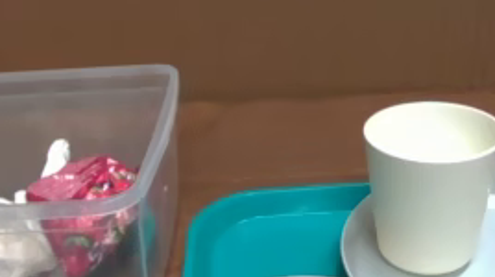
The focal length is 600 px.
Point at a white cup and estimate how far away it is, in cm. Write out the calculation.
Location: (433, 139)
Edge pixels: (434, 102), (434, 274)
Span in pixels = 274 - 102 = 172 px
Actual span ~ 10.2 cm
Depth = focal length * actual span / span in pixels = 600 * 10.2 / 172 = 35.6 cm
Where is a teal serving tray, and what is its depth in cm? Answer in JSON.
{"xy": [265, 237], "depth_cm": 40.7}
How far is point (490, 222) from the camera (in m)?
0.402
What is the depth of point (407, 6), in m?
0.579
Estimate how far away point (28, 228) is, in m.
0.274
